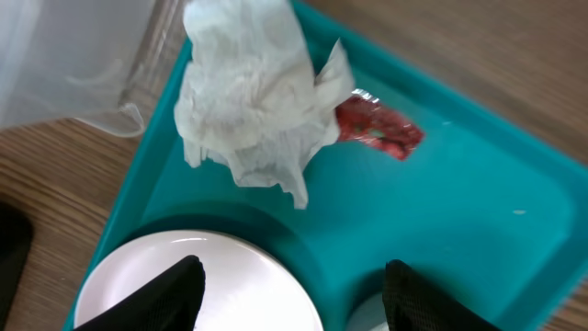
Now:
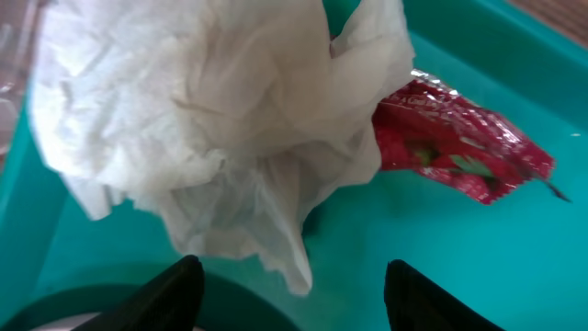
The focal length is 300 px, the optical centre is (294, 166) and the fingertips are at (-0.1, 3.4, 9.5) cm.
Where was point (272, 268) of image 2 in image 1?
[286, 191]
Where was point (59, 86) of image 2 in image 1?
[191, 98]
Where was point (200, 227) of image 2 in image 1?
[248, 171]
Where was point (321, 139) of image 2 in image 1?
[310, 122]
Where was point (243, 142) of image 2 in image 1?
[273, 124]
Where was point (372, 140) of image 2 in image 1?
[334, 123]
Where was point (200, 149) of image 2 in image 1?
[252, 128]
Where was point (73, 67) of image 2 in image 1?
[196, 89]
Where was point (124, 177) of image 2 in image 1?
[212, 143]
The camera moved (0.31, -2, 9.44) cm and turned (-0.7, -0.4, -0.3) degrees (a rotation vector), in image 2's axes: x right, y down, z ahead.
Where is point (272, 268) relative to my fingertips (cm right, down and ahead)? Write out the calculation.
In image 1: (286, 191)
Lens distortion: small
With the camera's turn undone = (286, 191) rotated by (0.7, 0.4, 0.3) degrees = (288, 187)
Shift in y = 187 - 268 = -81 px
Pixels from centre = 187 - 166 = 21 px
Depth = (focal length × move down - pixels from centre × move ahead) / shift = (300 × (-2) - 21 × 9.44) / (-81) = (-600 - 198.24) / (-81) = -798.24 / (-81) = 9.9 cm
Right of the camera = (x - centre x) × depth / focal length = (272 - 294) × 9.9 / 300 = -0.7 cm
Down from the camera = (y - centre y) × depth / focal length = (268 - 166) × 9.9 / 300 = 3.4 cm
Offset = (right, down, depth) - fingertips = (-0.7, 3.4, 9.9) - (-0.1, 3.4, 9.5) = (-0.6, 0.0, 0.4) cm
Between the fingers? yes
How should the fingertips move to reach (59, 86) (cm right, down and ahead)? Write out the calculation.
In image 1: (191, 98)
Lens distortion: small
With the camera's turn undone = (191, 98) rotated by (0.7, 0.4, 0.3) degrees = (193, 94)
Shift in x = 193 - 59 = 134 px
Pixels from centre = 193 - 294 = -101 px
Depth = (focal length × move right - pixels from centre × move ahead) / shift = (300 × 0.31 - (-101) × 9.44) / 134 = (93 - (-953.44)) / 134 = 1046.44 / 134 = 7.8 cm
Right of the camera ≈ -6.3 cm
Down from the camera ≈ -2.1 cm
Offset = (right, down, depth) - fingertips = (-6.3, -2.1, 7.8) - (-0.1, 3.4, 9.5) = (-6.2, -5.5, -1.7) cm
Between the fingers? no
